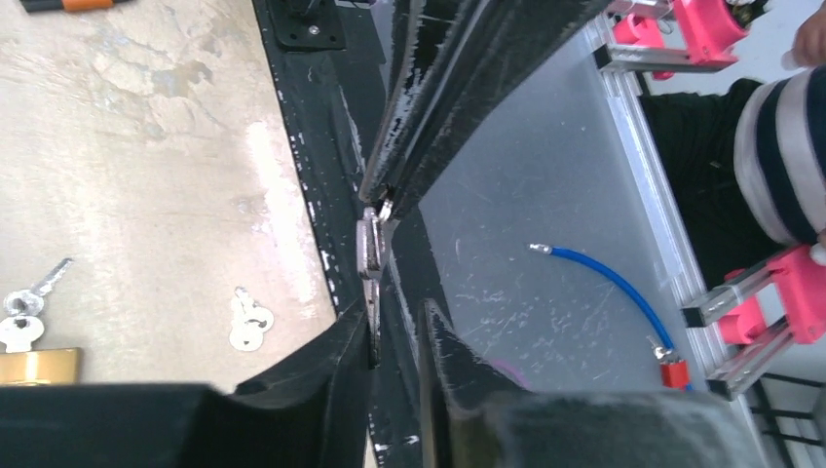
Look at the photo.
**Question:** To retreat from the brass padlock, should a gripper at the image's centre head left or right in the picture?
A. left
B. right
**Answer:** B. right

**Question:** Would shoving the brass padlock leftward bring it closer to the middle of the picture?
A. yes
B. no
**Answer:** B. no

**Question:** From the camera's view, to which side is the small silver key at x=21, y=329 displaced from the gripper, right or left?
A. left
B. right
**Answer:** A. left

